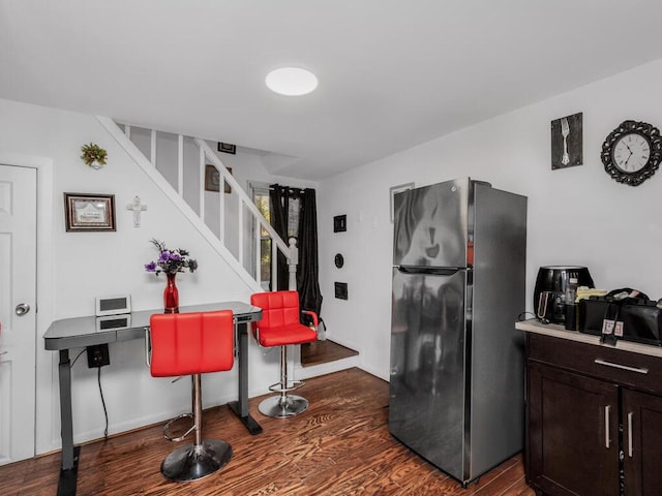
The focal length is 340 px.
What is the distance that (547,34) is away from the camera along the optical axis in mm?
1600

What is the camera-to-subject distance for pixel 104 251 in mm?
2582

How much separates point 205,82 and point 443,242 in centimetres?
176

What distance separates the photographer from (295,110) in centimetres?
245

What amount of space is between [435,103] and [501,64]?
53 cm

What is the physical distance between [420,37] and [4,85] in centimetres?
248

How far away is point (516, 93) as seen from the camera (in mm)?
2201

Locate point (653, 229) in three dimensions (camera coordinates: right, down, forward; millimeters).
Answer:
(1734, -97, 1812)

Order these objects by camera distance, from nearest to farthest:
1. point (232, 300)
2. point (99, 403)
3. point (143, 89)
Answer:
1. point (143, 89)
2. point (99, 403)
3. point (232, 300)

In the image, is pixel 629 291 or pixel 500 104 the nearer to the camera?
pixel 629 291

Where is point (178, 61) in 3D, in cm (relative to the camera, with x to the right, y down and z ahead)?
(-82, -100, 181)

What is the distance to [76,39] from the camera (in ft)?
5.34

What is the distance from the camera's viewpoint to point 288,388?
3.20 meters

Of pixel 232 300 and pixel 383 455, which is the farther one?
pixel 232 300

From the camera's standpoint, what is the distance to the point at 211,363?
2.03 meters

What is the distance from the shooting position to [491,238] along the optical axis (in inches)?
83.0

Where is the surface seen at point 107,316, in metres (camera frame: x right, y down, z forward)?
(-1.65, 0.51, 2.47)

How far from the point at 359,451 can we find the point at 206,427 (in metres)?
1.23

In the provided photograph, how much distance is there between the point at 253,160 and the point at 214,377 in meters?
2.57

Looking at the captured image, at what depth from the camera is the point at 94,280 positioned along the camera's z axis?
8.33 ft

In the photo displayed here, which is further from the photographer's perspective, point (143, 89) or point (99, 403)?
point (99, 403)

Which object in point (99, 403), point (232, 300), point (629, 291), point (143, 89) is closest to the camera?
point (629, 291)

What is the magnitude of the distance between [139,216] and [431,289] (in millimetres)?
2311
